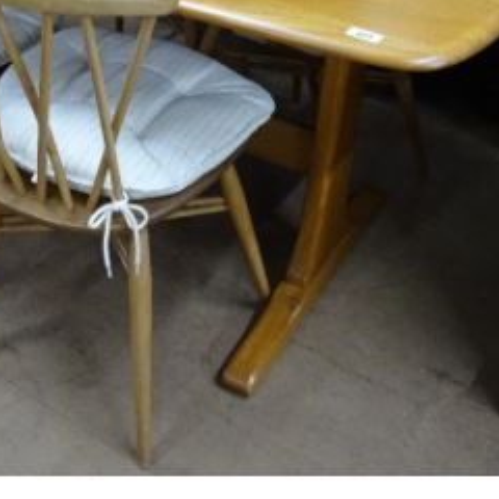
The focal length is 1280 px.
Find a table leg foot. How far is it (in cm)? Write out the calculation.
Location: (292, 304)
Endpoints: (229, 387), (379, 192)
Size in pixels = √((379 - 229)² + (387 - 192)²) = 246 px
True size ≈ 39.7 cm
Distance from the camera = focal length × true size / size in pixels = 1280 × 39.7 / 246 = 206.6 cm
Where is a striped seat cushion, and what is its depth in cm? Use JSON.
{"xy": [154, 119], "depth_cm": 186.8}
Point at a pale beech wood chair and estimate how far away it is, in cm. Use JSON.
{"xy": [84, 125], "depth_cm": 179.9}
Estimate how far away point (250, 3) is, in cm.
163.0
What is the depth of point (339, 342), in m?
2.080
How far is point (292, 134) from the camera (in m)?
2.100
